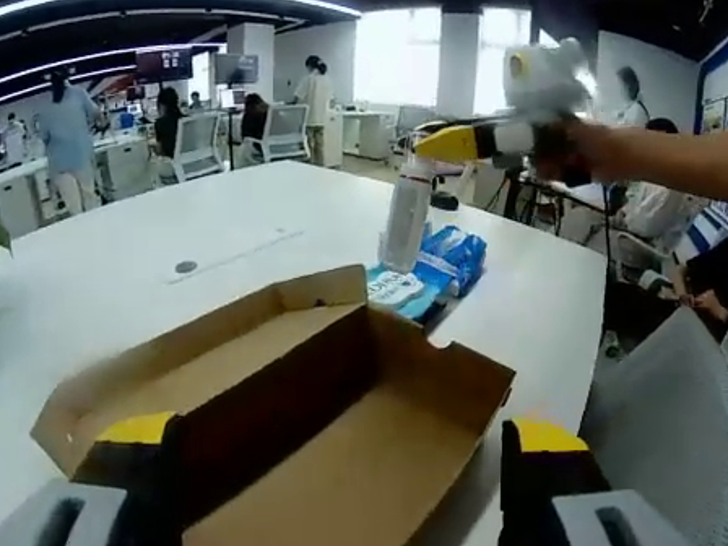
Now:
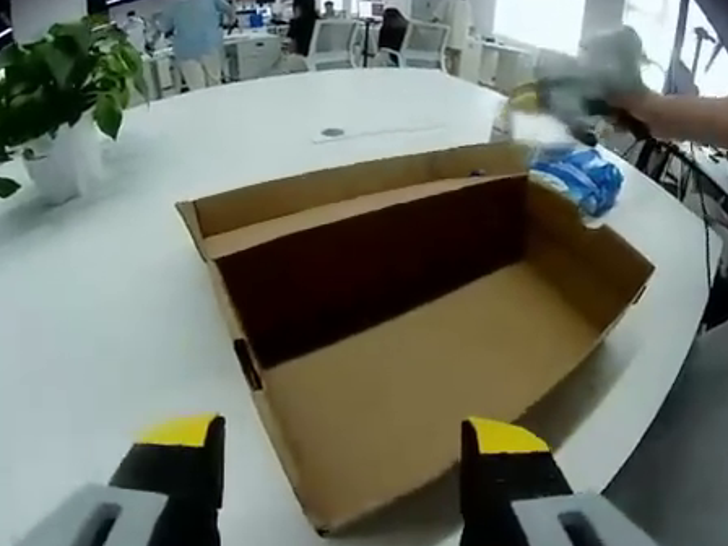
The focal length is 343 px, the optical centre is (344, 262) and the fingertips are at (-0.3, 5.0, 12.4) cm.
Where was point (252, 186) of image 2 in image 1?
[108, 360]
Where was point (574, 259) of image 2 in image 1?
[433, 375]
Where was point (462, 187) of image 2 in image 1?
[306, 338]
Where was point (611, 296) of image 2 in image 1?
[479, 403]
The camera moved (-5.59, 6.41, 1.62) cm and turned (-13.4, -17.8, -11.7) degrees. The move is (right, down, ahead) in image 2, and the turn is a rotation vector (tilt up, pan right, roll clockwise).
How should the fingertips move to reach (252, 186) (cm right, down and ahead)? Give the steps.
In image 1: (108, 360)
Lens distortion: too large to triangulate
Depth ≈ 33.4 cm
Right of the camera ≈ -9.3 cm
Down from the camera ≈ -7.8 cm
From the fingertips = (right, down, depth) - fingertips = (-9.3, -7.8, 33.4) - (-0.3, 5.0, 12.4) = (-9.0, -12.8, 21.0) cm
Between the fingers? no
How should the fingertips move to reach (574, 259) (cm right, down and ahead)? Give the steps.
In image 1: (433, 375)
Lens distortion: too large to triangulate
Depth ≈ 26.5 cm
Right of the camera ≈ 21.2 cm
Down from the camera ≈ -0.3 cm
From the fingertips = (right, down, depth) - fingertips = (21.2, -0.3, 26.5) - (-0.3, 5.0, 12.4) = (21.5, -5.3, 14.1) cm
Between the fingers? no
